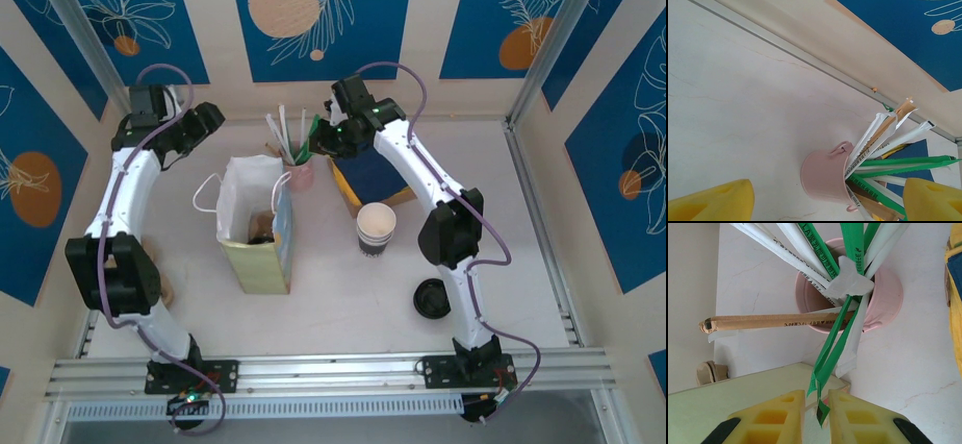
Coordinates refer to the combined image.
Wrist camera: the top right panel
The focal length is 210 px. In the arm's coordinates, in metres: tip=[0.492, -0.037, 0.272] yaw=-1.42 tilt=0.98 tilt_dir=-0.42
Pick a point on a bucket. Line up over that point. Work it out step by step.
Bucket: at (825, 170)
Spot straight below the gripper: (714, 185)
Error right in the image: about 0.139 m
Error up in the image: about 0.020 m
Image right, in the arm's axes = (cos(yaw), sin(yaw)) = (cos(-1.42), sin(-1.42)) = (0.150, -0.989)
Image up, in the arm's axes = (-sin(yaw), cos(yaw)) = (0.989, 0.150)
Move = error right * image right + error up * image up = 0.139 * (0.150, -0.989) + 0.020 * (0.989, 0.150) = (0.041, -0.134) m
Goal = tip + move = (0.492, -0.037) + (0.041, -0.134) = (0.533, -0.171) m
Distance to move = sqrt(0.041^2 + (-0.134)^2) = 0.140 m
Lined up to begin with (within 0.02 m)? 0.140 >= 0.02, so no
